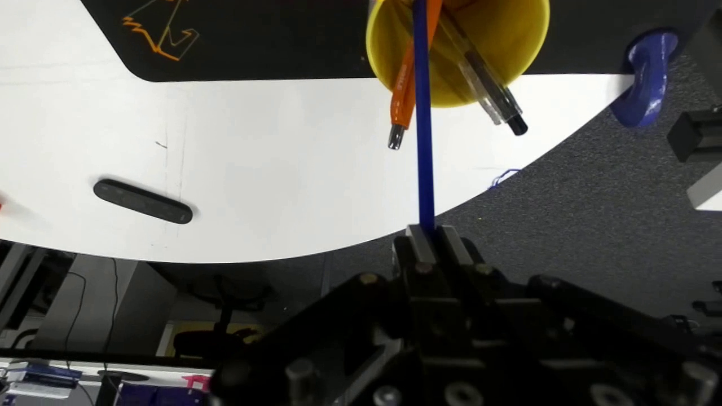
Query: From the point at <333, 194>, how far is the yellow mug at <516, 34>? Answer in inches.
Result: 12.5
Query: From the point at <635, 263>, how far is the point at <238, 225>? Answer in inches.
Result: 89.3
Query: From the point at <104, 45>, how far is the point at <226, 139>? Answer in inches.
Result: 5.0
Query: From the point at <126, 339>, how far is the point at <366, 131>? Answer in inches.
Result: 102.3
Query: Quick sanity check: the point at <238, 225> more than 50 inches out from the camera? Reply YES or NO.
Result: NO
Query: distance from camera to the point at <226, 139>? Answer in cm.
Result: 41.9
